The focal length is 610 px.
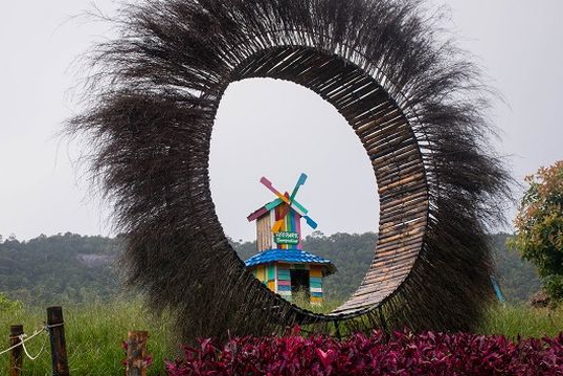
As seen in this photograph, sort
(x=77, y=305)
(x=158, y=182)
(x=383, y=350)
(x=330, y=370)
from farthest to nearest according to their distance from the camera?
1. (x=77, y=305)
2. (x=158, y=182)
3. (x=383, y=350)
4. (x=330, y=370)

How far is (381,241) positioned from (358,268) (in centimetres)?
768

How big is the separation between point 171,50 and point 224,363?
6.46 feet

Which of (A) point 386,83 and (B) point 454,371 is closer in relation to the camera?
(B) point 454,371

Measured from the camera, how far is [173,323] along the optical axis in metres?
3.46

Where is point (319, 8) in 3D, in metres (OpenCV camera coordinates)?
(0.26, -1.23, 4.17)

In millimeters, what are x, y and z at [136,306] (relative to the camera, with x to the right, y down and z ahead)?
(-1233, 1005, 5165)

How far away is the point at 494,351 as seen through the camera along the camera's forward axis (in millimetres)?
2645

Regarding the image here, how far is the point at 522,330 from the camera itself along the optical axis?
545 centimetres

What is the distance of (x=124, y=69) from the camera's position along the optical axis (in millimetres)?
3481

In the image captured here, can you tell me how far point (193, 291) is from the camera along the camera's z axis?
3340 millimetres

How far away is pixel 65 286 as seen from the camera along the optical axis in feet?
32.7

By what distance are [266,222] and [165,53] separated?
204 inches

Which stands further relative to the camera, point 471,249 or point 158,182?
point 471,249

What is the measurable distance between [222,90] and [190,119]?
0.29 metres

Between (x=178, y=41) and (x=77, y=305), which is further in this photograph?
(x=77, y=305)

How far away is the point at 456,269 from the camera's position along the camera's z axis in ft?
14.3

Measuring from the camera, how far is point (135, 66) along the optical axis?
3.48 metres

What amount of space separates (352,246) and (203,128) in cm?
1025

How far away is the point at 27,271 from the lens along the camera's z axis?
34.1 ft

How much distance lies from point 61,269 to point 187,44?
27.0 ft

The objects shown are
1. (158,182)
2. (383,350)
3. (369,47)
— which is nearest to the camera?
(383,350)

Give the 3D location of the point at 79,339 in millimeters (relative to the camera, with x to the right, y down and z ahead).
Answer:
(-1325, 992, 3969)
